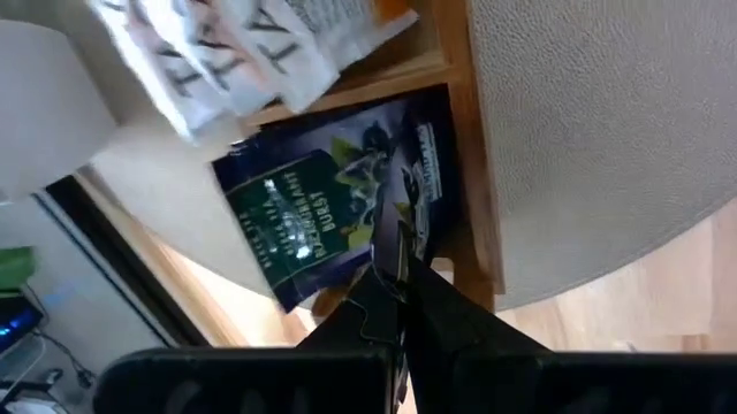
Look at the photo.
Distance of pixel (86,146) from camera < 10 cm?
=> No.
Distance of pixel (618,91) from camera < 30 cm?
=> Yes.
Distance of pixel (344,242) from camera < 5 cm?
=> No.
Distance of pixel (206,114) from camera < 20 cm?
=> Yes.
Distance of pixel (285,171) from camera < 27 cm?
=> Yes.
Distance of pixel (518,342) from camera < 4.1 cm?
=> No.
